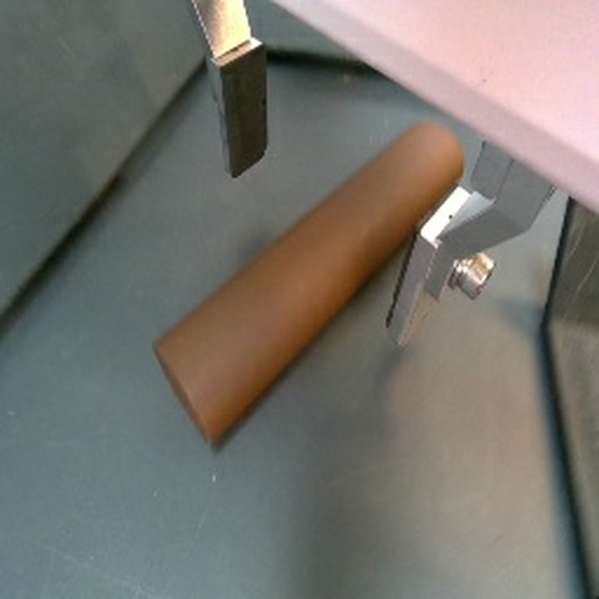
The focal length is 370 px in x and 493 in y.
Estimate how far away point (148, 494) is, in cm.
11.5
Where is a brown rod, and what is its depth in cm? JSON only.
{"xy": [232, 347], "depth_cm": 11.6}
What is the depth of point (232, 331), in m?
0.118
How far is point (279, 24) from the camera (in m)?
0.259
